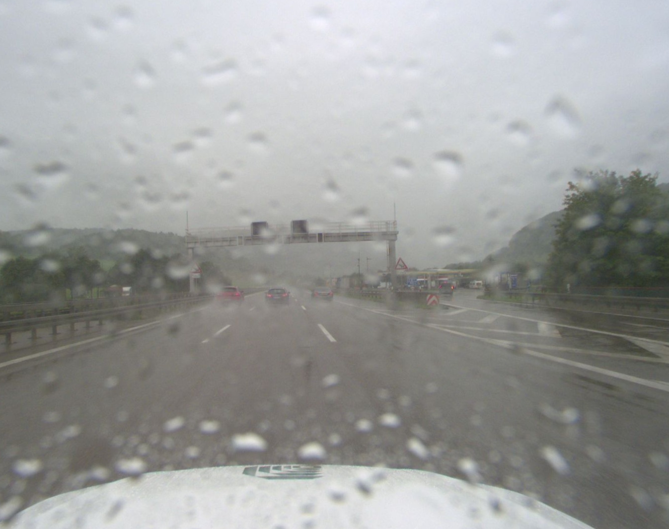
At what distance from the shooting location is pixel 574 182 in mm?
38130

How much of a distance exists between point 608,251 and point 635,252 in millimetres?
2511

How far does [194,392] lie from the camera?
686cm

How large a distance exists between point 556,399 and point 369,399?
98.6 inches

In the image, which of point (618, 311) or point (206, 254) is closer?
point (618, 311)

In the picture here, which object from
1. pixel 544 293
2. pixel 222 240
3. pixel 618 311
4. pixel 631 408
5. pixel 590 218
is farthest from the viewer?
pixel 222 240

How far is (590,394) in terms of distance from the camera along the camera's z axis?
7001 mm

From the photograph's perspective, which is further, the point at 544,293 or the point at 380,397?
the point at 544,293

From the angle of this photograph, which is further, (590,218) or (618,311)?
(590,218)

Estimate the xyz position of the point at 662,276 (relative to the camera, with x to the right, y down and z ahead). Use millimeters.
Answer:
(19833, 811, 32537)

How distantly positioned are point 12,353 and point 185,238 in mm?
29739

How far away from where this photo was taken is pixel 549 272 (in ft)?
148

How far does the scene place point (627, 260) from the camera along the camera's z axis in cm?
3467

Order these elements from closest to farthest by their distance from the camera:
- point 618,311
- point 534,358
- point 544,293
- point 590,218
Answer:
point 534,358
point 618,311
point 590,218
point 544,293

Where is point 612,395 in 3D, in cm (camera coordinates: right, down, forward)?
(359, 172, 682)

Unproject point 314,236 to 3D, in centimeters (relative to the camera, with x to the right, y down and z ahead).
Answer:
(-226, -252, 4535)

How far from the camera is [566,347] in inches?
469

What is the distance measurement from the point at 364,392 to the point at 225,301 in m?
29.3

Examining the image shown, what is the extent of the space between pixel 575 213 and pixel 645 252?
5084 mm

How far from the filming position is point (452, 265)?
31.7 metres

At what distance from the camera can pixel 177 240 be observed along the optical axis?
39.6 metres

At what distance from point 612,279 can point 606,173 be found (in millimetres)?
7291

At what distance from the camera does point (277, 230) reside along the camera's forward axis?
45.5 meters
